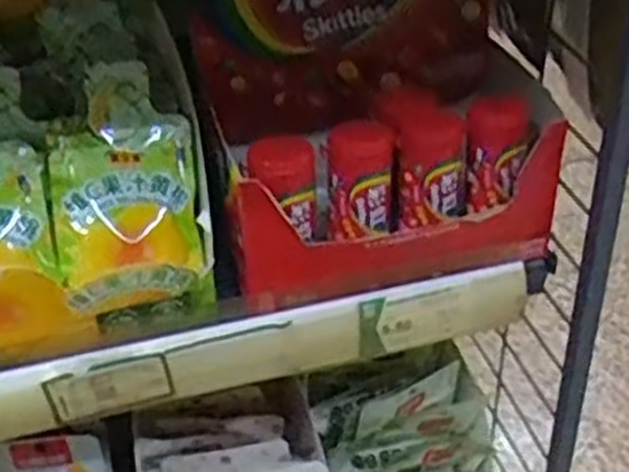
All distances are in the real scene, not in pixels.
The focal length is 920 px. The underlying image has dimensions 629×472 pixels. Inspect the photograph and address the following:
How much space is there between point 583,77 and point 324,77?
147 mm

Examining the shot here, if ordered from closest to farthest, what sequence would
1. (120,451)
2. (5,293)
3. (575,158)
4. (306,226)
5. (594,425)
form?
(5,293) < (306,226) < (575,158) < (120,451) < (594,425)

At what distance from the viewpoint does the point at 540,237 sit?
52.0 centimetres

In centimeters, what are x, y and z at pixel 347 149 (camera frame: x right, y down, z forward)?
(1.7, -4.4, 47.2)

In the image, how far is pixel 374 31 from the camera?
53.6 centimetres

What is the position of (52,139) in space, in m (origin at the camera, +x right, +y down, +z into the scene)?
(-0.137, -0.050, 0.485)

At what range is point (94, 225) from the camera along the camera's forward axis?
0.491 metres

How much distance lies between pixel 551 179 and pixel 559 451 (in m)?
0.221

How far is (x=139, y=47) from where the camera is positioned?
21.11 inches

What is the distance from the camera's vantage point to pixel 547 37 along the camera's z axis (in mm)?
543

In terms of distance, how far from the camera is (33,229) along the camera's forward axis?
1.608 feet

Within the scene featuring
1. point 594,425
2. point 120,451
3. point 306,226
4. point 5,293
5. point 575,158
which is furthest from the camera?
point 594,425

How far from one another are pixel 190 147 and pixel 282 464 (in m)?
0.256

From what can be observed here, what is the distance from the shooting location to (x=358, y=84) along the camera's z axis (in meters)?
0.545

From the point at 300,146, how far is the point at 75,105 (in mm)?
135

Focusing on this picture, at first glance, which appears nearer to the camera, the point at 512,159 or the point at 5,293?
the point at 5,293

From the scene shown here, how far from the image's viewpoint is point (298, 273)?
0.490 metres

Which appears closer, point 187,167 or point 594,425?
point 187,167

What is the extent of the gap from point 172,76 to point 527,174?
20.9 cm

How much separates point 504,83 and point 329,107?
4.09 inches

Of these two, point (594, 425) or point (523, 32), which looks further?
point (594, 425)

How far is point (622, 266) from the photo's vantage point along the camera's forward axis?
3.980 feet

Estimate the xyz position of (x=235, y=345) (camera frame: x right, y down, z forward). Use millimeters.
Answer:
(-42, 58, 491)
